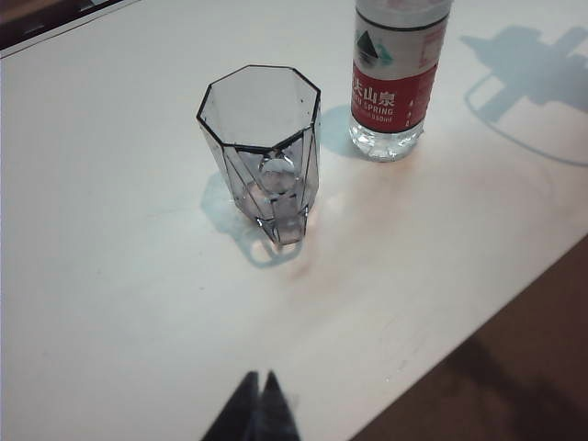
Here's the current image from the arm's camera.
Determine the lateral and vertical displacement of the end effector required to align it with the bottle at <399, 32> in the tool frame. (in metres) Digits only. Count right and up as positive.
(+0.069, +0.055)

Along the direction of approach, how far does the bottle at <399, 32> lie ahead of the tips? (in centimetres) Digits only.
22.6

